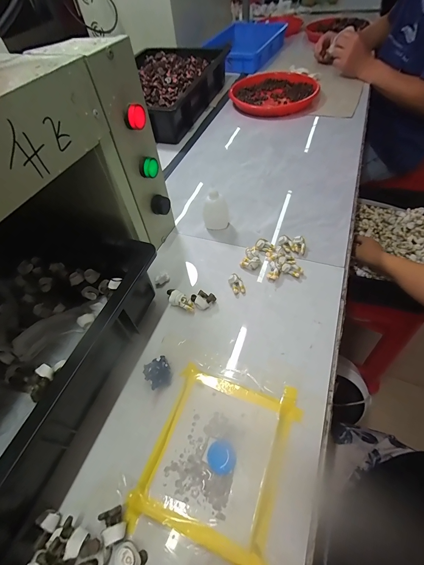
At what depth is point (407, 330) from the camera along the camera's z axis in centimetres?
72.6

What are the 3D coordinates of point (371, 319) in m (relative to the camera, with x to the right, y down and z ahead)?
(0.430, 0.101, 0.732)

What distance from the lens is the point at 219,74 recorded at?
0.914 meters

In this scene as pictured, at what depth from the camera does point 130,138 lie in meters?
0.353

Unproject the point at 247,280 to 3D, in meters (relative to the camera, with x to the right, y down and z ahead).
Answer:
(0.056, -0.004, 0.434)

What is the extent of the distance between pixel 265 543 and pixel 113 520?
144mm

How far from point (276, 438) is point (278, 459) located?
0.066 feet

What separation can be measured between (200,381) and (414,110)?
1040 mm

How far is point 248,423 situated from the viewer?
30.9cm

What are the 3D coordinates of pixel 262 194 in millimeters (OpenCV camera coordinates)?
(105, -184, 565)

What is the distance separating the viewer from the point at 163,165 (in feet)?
2.181

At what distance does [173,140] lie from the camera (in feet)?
2.440

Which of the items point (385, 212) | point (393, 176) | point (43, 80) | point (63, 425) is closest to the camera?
point (43, 80)

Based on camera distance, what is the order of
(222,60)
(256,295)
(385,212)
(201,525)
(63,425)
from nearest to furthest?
(201,525) → (63,425) → (256,295) → (385,212) → (222,60)

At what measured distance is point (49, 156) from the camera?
25.7cm

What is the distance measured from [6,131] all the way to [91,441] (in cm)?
34.5

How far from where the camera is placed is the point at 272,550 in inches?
9.79

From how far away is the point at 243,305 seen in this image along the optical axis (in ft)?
1.331

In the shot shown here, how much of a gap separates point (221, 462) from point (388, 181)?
45.25 inches

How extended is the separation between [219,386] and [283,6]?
2.019 metres

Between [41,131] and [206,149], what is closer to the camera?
[41,131]

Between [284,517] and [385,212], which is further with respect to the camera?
[385,212]

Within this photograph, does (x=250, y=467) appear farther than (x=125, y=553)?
Yes
